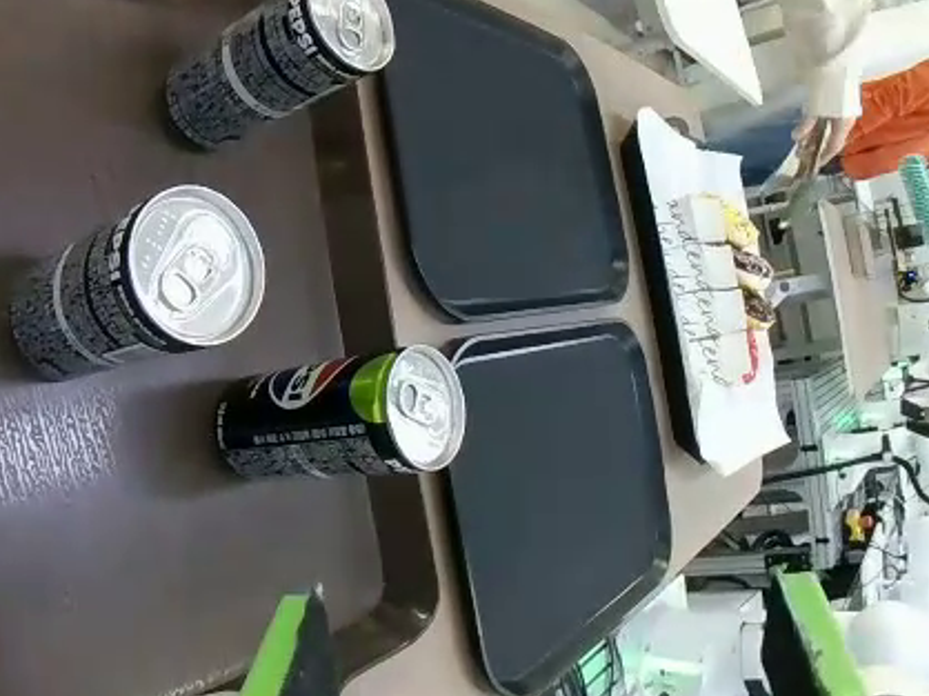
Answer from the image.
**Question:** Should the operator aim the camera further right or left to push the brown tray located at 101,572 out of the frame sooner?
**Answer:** Right.

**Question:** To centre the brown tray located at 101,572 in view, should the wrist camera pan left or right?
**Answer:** Left.

